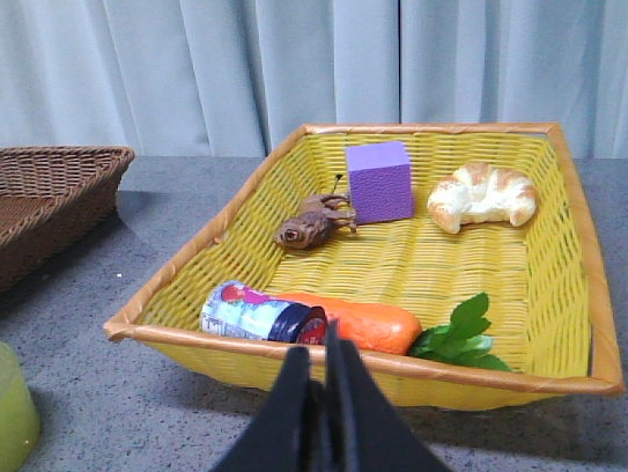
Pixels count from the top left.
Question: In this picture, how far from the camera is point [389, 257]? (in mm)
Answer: 518mm, roughly.

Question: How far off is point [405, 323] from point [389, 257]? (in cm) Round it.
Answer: roughly 16cm

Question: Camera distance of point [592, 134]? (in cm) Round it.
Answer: It's roughly 71cm from the lens.

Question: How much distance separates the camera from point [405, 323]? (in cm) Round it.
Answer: The depth is 36cm.

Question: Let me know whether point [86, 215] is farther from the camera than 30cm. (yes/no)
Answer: Yes

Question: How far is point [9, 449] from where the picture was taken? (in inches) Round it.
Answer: About 13in.

